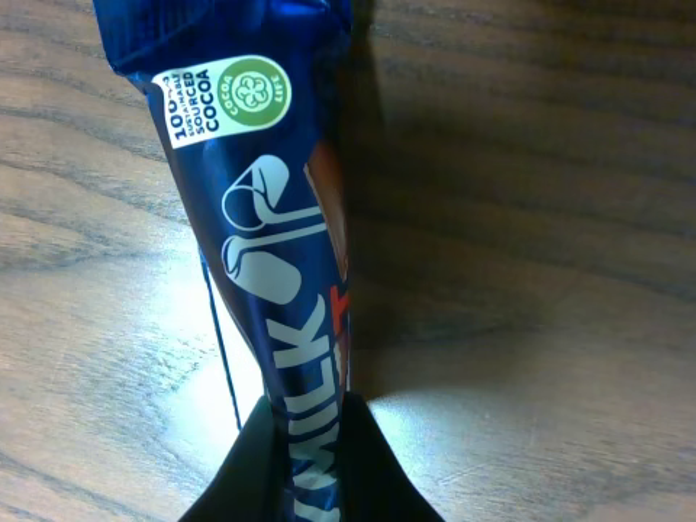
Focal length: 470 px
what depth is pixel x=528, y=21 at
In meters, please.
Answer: 0.08 meters
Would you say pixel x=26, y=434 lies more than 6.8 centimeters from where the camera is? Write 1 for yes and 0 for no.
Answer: 1
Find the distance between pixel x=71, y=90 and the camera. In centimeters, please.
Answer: 9 centimeters
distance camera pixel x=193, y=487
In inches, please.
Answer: 5 inches
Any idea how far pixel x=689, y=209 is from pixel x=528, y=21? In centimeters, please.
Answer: 4 centimeters
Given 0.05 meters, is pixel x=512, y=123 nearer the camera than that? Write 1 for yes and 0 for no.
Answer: 0
